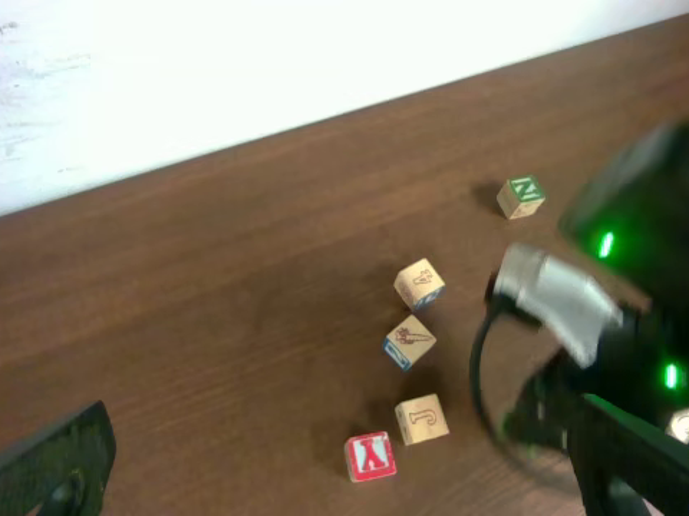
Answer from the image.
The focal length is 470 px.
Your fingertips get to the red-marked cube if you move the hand 0.019 meters right, 0.207 meters down and 0.169 meters forward.
